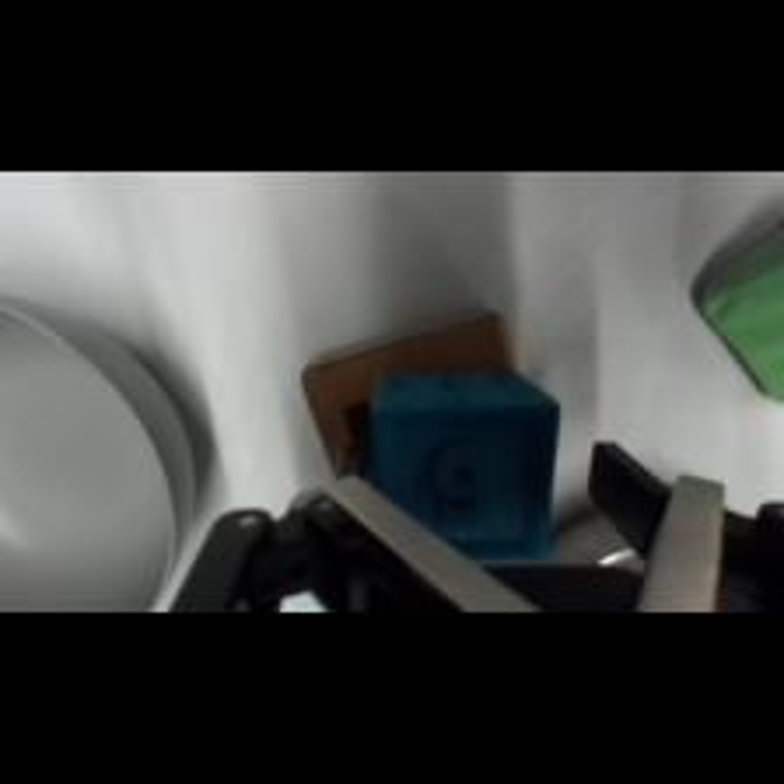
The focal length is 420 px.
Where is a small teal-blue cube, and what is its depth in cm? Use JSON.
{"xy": [463, 460], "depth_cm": 13.3}
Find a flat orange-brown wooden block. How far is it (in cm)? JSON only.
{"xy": [418, 351], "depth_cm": 17.1}
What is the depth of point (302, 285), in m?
0.20
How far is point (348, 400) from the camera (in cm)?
17.7
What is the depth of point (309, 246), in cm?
19.9
